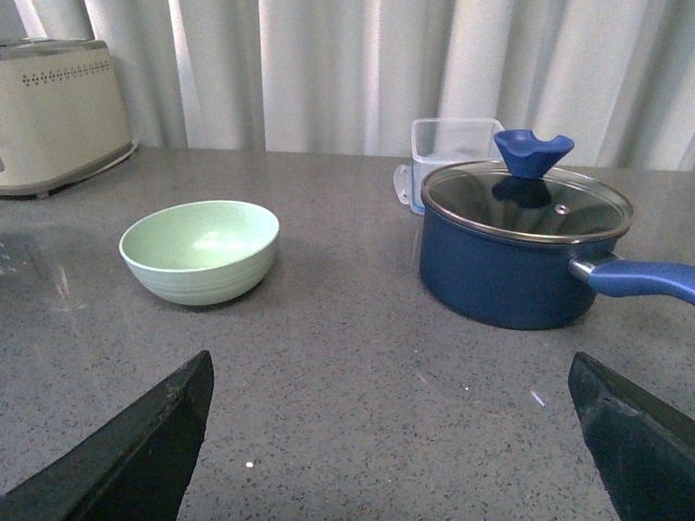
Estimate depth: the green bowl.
approximately 43.7 centimetres
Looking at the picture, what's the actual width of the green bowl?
approximately 12.5 centimetres
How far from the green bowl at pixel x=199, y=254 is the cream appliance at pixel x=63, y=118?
approximately 37.0 centimetres
